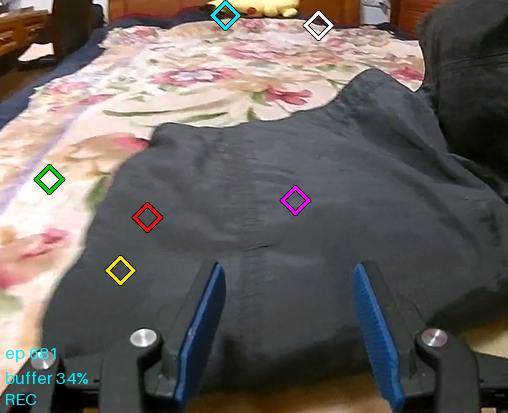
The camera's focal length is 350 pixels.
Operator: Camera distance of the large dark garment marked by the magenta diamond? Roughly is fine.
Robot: 206 mm
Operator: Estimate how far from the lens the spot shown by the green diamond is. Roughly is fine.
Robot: 360 mm
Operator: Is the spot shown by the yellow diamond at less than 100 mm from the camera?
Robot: No
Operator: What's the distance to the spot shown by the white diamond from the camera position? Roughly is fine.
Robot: 1624 mm
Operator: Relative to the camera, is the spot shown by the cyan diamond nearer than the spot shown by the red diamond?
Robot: No
